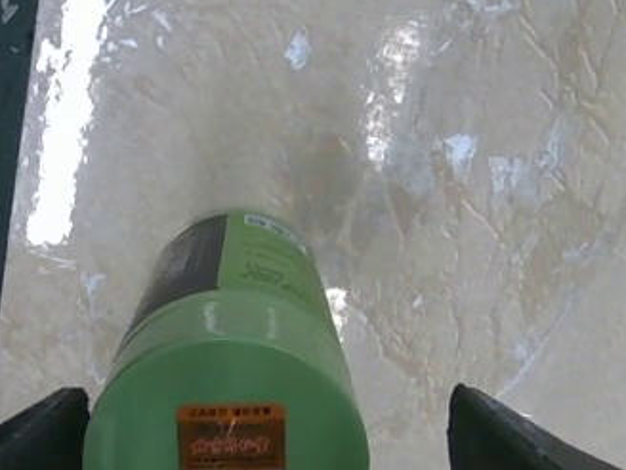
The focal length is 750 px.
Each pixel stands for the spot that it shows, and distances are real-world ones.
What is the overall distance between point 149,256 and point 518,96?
4.57 inches

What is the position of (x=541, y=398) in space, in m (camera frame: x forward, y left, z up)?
(0.243, -0.074, -0.053)

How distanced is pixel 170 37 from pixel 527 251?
4.78 inches

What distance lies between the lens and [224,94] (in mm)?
214

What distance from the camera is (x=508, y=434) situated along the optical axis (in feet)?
0.371

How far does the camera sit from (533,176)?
0.227 m

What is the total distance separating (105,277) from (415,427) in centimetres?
10.9

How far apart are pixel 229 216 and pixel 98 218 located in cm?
4.1

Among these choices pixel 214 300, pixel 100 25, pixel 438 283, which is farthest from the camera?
pixel 438 283

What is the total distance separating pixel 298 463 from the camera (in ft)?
0.404

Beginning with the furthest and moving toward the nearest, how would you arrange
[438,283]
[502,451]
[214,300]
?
[438,283] → [214,300] → [502,451]

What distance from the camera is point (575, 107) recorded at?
0.731 feet

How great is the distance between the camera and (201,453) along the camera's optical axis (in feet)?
0.398

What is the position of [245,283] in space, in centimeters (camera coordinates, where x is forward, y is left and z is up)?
(14.7, 1.3, -1.0)

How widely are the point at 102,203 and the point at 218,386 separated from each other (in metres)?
0.113

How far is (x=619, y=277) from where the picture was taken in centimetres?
23.6

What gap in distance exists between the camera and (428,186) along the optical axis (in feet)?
0.737

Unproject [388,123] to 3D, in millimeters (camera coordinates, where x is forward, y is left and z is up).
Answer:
(220, -21, 31)

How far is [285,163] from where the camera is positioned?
0.721 feet

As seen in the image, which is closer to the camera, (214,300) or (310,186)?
(214,300)

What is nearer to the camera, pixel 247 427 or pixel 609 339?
pixel 247 427

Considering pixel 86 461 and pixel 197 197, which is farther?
pixel 197 197

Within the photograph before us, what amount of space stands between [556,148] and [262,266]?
108mm
